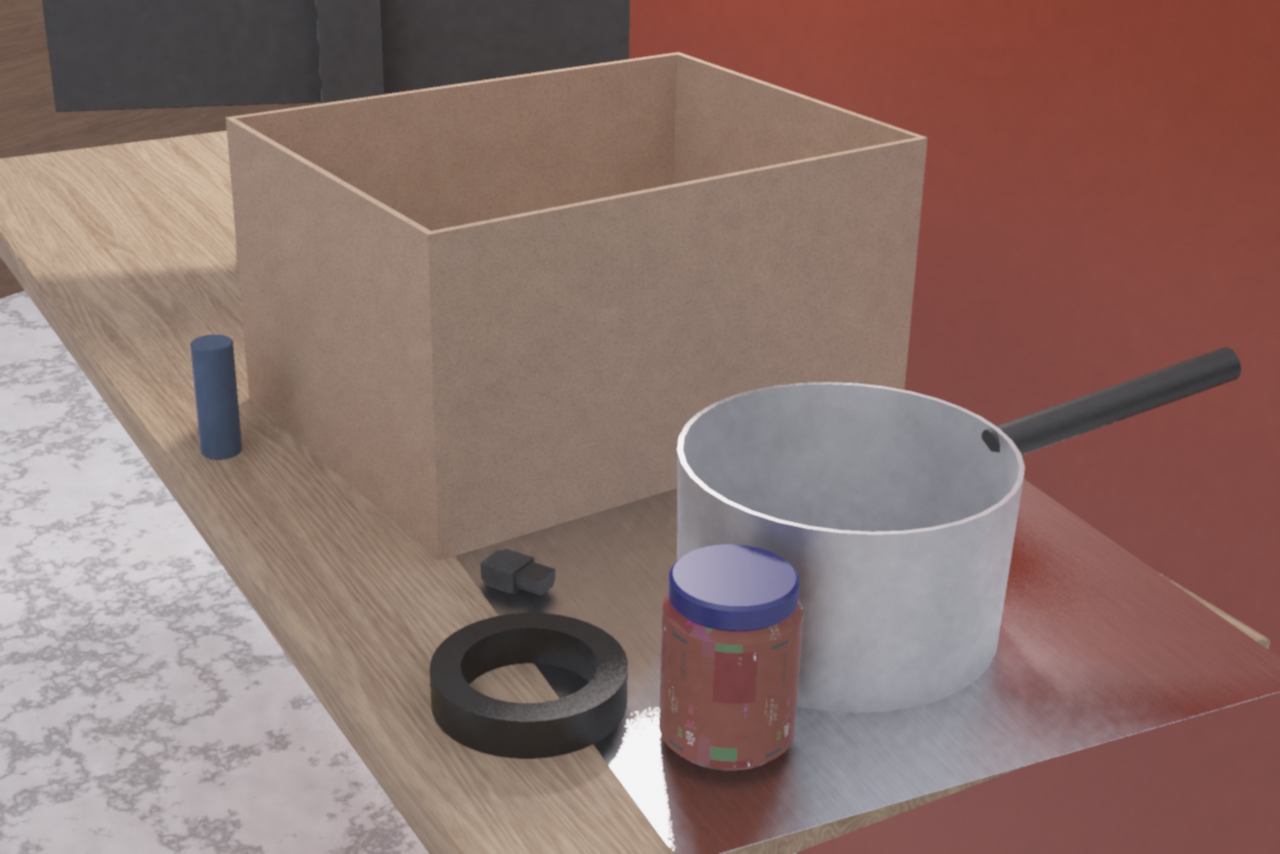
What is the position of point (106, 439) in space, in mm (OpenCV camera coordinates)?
(-946, 22, 3101)

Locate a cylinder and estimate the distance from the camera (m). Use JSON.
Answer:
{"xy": [216, 396], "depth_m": 1.226}

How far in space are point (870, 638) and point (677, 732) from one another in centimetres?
12.0

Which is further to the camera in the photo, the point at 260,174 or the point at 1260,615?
the point at 1260,615

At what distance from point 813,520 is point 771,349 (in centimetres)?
14.4

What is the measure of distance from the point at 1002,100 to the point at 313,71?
0.614 meters

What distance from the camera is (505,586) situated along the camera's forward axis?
42.71 inches

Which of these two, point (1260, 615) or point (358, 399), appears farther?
point (1260, 615)

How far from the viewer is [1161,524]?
1.458 meters

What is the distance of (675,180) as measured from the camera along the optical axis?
1498 millimetres

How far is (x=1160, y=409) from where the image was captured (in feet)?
4.700

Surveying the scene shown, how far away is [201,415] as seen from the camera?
123.5cm

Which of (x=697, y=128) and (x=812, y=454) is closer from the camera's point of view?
(x=812, y=454)

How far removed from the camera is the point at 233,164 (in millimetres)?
1258

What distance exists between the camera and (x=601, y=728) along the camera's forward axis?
0.946 m

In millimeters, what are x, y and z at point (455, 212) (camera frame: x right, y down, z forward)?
(-146, -170, 1385)

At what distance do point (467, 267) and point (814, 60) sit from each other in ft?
2.627

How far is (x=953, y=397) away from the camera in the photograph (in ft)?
5.467
